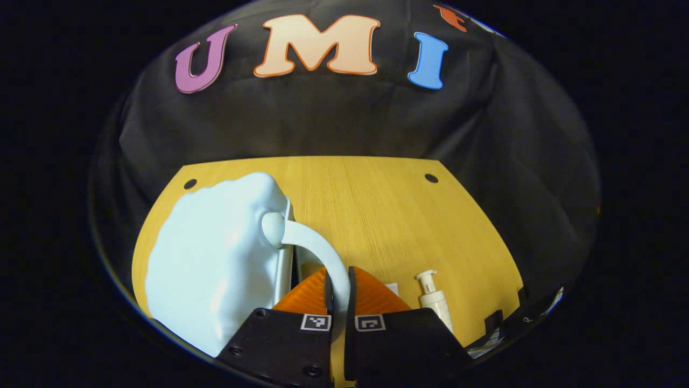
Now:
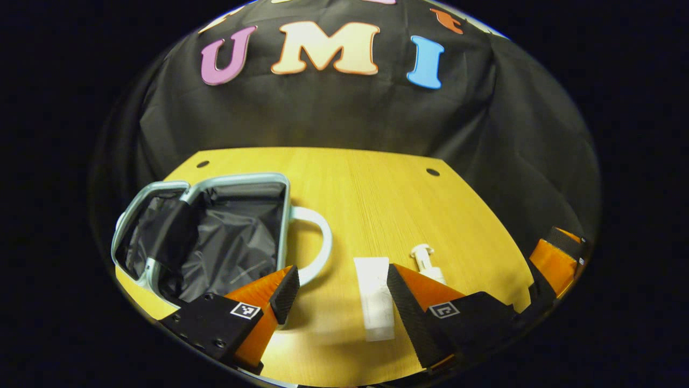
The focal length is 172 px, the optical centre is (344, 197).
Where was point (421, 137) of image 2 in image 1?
[420, 141]
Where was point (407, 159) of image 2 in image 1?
[405, 164]
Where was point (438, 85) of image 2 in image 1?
[440, 85]
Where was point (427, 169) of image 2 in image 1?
[426, 175]
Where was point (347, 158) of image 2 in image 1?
[344, 167]
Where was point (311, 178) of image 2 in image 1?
[310, 195]
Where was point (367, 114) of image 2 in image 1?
[364, 118]
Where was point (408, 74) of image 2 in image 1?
[409, 74]
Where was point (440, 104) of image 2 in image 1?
[441, 106]
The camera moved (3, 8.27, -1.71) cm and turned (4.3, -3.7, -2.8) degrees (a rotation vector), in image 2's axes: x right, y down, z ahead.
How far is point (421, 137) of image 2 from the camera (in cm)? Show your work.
Match in image 1: (420, 141)
Lens distortion: too large to triangulate
Depth ≈ 62.8 cm
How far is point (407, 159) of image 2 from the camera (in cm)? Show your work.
Match in image 1: (405, 164)
Lens distortion: too large to triangulate
Depth ≈ 61.6 cm
